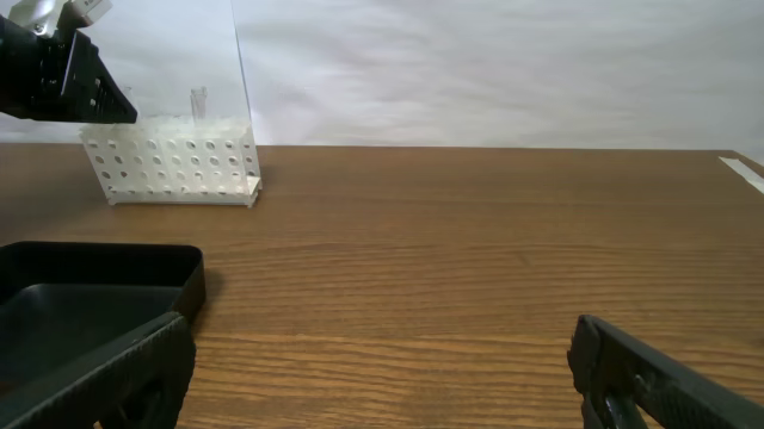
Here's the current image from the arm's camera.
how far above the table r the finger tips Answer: 17.0 centimeters
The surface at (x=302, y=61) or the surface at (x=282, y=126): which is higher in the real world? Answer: the surface at (x=302, y=61)
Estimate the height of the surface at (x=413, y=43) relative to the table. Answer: 15.4 centimeters
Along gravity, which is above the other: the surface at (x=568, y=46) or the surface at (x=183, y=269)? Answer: the surface at (x=568, y=46)
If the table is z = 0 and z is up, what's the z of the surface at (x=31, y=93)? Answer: 15.6 centimeters
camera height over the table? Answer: 25.1 centimeters
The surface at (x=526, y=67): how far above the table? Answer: 12.5 centimeters
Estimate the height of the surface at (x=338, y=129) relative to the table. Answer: 2.8 centimeters
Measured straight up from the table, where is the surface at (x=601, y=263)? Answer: 0.0 centimeters
